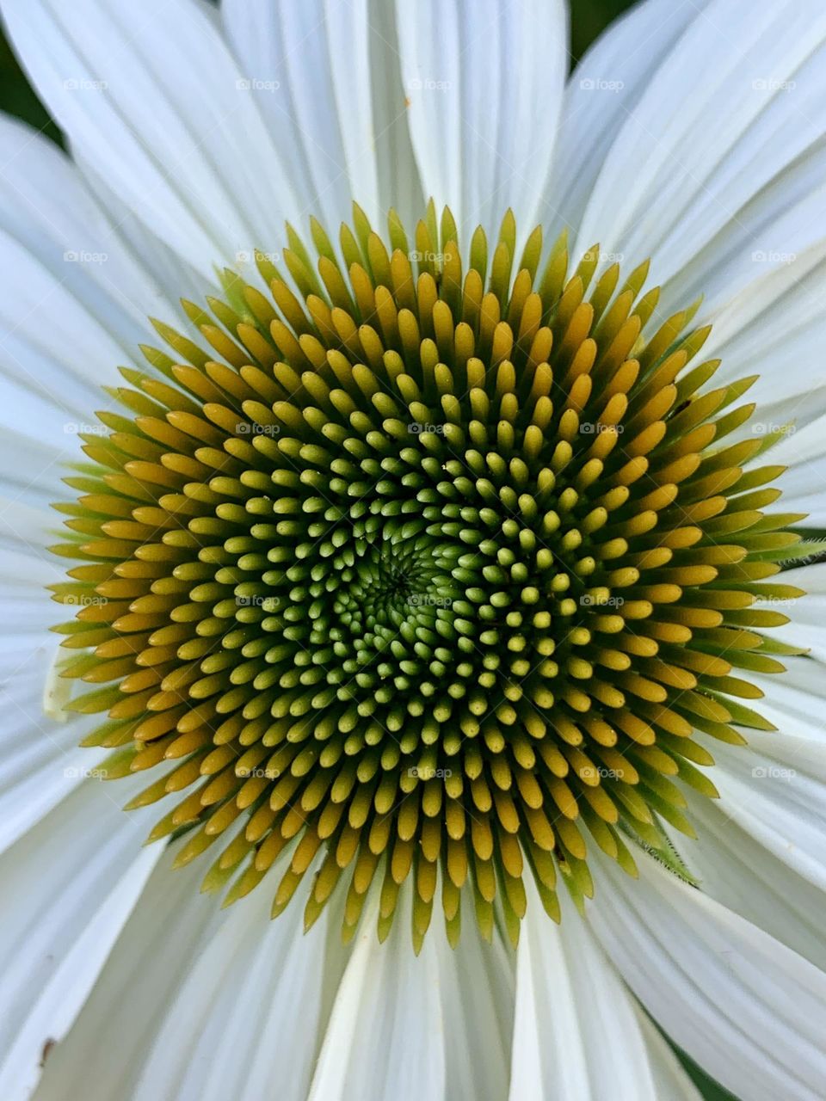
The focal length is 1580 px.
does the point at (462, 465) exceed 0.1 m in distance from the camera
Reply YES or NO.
NO
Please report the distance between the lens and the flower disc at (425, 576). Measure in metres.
The depth is 0.071 m.
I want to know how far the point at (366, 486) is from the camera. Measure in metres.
Approximately 0.073 m.
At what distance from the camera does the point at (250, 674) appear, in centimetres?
About 7.3 cm from the camera.
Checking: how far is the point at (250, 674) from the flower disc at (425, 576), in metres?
Estimated: 0.009 m.
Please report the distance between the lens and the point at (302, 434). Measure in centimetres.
7.5 cm.
